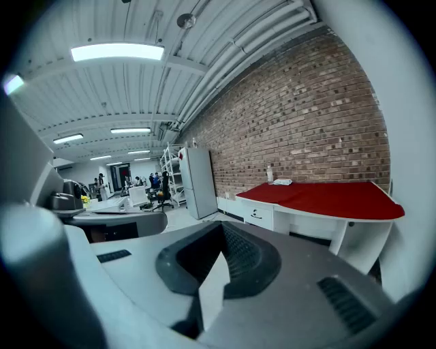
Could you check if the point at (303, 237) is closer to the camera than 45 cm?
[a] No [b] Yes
a
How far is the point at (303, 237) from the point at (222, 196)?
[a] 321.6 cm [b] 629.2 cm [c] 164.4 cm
c
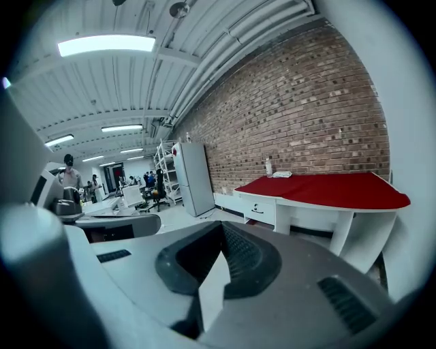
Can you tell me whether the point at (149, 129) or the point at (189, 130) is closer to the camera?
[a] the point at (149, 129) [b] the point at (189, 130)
b
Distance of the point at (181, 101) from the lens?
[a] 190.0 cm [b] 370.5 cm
a
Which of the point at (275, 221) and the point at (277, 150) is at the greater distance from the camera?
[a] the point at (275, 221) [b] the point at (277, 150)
b
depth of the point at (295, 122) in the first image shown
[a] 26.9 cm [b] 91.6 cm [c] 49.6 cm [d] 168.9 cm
b
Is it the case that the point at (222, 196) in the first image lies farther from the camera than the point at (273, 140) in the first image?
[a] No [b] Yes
b
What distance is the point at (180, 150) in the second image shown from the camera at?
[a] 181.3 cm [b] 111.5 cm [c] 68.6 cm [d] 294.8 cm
a
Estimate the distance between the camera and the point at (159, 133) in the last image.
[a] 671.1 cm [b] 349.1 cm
b
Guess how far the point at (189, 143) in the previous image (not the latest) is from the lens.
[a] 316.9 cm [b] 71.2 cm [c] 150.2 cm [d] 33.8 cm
a
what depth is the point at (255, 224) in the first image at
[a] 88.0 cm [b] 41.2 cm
a
